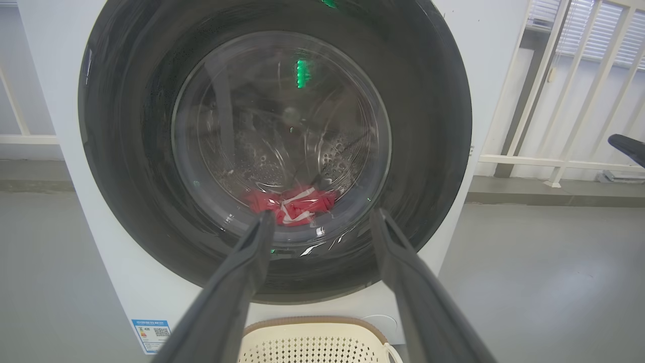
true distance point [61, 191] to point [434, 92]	1.68 m.
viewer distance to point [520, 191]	1.38 m.
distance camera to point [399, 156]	0.34 m.
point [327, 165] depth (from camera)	0.42 m.
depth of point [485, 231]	1.11 m.
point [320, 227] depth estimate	0.43 m.
